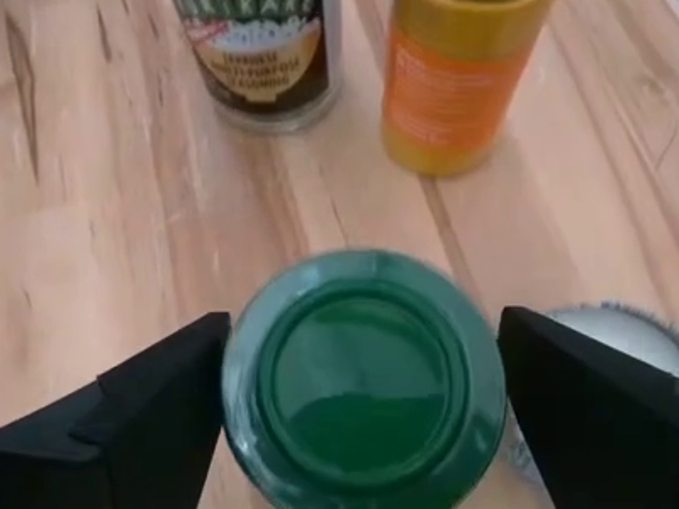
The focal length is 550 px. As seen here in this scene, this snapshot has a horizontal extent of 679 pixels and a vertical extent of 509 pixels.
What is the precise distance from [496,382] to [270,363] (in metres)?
0.035

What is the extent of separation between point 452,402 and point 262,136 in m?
0.170

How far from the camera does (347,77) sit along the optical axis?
0.788 feet

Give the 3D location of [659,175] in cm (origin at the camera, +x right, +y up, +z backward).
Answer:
(12.5, 3.1, -21.8)

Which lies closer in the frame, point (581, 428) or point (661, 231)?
point (581, 428)

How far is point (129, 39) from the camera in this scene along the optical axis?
25.1 centimetres

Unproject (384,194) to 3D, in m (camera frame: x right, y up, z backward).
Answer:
(0.018, 0.024, -0.218)

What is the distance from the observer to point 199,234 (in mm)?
213

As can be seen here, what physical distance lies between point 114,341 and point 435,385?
15.0 cm

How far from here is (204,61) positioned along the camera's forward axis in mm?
195

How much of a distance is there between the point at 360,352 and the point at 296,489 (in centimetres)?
2.2

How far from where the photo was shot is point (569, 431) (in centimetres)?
8.4

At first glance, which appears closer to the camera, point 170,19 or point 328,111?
point 328,111

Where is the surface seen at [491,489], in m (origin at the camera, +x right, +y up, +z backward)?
(0.048, -0.075, -0.178)

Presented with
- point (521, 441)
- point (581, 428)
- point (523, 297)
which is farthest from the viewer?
point (523, 297)

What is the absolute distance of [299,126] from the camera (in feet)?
0.748

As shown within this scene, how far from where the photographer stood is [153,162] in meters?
0.226

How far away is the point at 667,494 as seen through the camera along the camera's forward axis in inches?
2.53

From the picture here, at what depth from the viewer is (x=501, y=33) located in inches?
5.86

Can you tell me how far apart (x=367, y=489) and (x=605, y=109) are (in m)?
0.207

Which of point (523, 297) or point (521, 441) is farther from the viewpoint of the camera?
point (523, 297)

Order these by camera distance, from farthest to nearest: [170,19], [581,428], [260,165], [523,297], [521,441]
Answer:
1. [170,19]
2. [260,165]
3. [523,297]
4. [521,441]
5. [581,428]

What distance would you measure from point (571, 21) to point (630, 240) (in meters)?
0.108
